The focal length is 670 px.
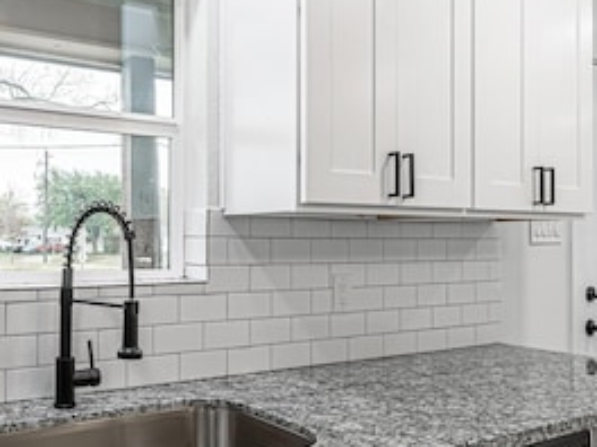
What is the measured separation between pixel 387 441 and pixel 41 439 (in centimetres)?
71

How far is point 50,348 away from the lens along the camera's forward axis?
60.3 inches

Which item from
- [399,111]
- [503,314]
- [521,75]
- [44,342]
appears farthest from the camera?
[503,314]

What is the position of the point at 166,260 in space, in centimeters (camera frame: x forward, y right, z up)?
(188, -39, -11)

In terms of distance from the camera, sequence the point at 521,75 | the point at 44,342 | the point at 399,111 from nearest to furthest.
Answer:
1. the point at 44,342
2. the point at 399,111
3. the point at 521,75

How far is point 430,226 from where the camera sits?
97.9 inches

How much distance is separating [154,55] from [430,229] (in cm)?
115

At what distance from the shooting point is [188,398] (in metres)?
1.60

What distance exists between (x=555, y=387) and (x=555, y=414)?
0.31 metres

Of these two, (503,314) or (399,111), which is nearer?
(399,111)

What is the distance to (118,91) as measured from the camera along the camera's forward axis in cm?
182

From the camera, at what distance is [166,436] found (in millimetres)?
1561

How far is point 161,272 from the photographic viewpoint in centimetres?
185

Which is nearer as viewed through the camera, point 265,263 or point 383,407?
point 383,407

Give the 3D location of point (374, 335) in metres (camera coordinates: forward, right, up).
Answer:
(2.26, 0.22, -0.36)

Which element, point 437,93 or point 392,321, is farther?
point 392,321

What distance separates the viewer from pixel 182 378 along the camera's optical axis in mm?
1765

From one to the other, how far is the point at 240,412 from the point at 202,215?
0.57m

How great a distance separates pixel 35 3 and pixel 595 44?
2.56 m

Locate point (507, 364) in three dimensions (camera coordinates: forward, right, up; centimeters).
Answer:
(226, 62, -44)

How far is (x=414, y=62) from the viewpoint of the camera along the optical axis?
189cm

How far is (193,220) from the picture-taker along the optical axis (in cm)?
188

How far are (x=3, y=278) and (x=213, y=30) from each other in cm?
92
